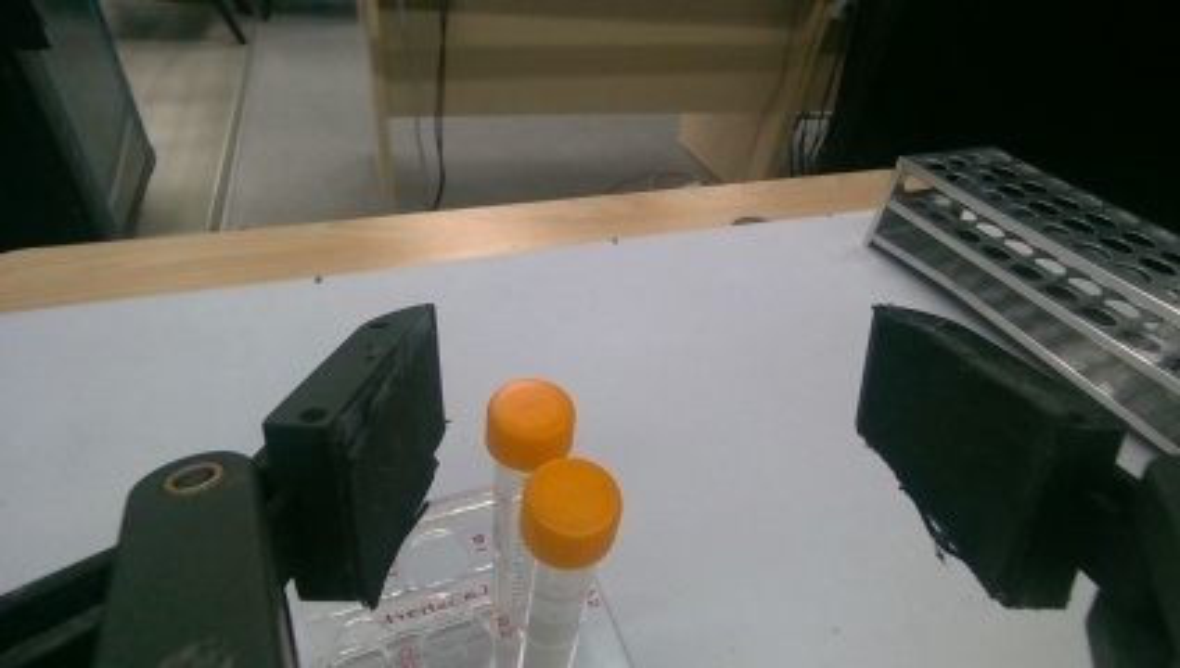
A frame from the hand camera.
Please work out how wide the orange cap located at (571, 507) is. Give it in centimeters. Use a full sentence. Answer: The span of the orange cap located at (571, 507) from edge to edge is 2.0 cm.
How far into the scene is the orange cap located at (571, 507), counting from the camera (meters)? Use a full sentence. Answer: The estimated depth of the orange cap located at (571, 507) from the camera is 0.123 m.
